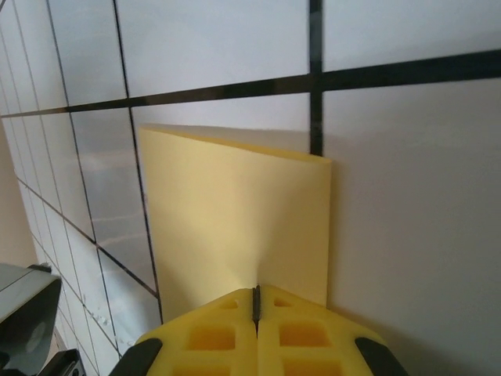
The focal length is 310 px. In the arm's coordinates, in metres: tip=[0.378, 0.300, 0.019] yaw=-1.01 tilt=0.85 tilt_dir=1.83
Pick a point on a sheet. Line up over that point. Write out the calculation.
Sheet: at (236, 212)
Spot straight below the gripper: (269, 298)
Offset right in the image ≈ -0.009 m
Offset up in the image ≈ 0.027 m
Image right, in the arm's axes = (cos(yaw), sin(yaw)) = (cos(-1.01), sin(-1.01)) = (0.532, -0.847)
Image up, in the arm's axes = (-sin(yaw), cos(yaw)) = (0.847, 0.532)
Move = offset right · image right + offset up · image up = -0.009 · (0.532, -0.847) + 0.027 · (0.847, 0.532) = (0.018, 0.022) m
New position = tip + move = (0.378, 0.300) + (0.018, 0.022) = (0.396, 0.322) m
Distance to move = √(0.018² + 0.022²) = 0.028 m
Lined up to begin with (within 0.02 m)? 0.028 ≥ 0.02, so no
